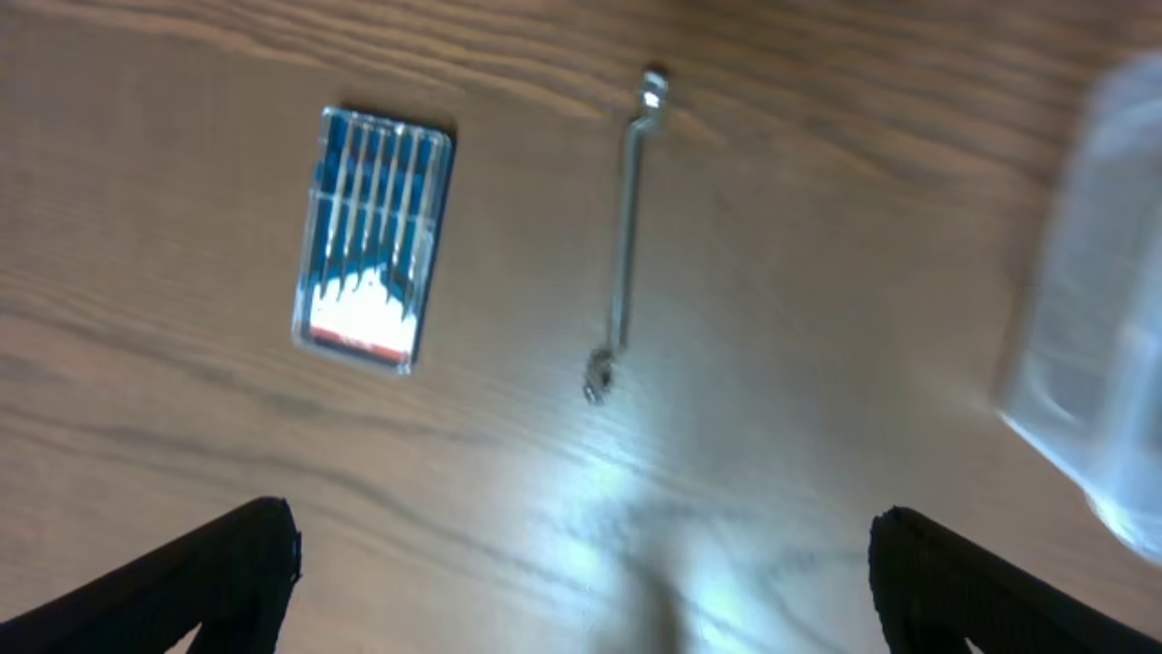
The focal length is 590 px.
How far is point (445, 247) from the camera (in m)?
0.32
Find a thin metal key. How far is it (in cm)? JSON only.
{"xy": [656, 84], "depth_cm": 28.8}
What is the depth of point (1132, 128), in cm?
25.5
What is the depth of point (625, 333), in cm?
31.0
